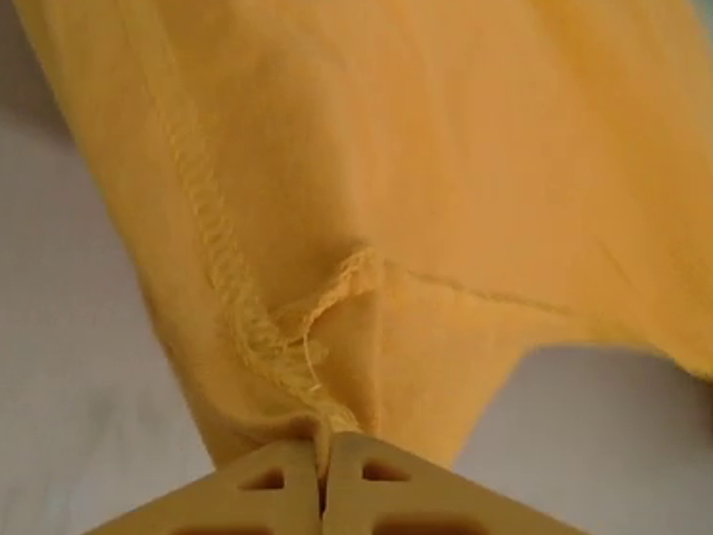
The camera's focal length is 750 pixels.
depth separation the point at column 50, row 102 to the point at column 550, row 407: 15.5 cm.
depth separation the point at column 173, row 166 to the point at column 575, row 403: 29.5 cm.
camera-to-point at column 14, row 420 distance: 24.1 cm.
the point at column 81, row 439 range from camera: 25.4 cm.
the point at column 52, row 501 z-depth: 24.5 cm.
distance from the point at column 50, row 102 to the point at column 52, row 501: 13.9 cm.
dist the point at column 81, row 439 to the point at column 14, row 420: 2.4 cm.
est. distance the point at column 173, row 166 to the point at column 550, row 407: 32.7 cm.
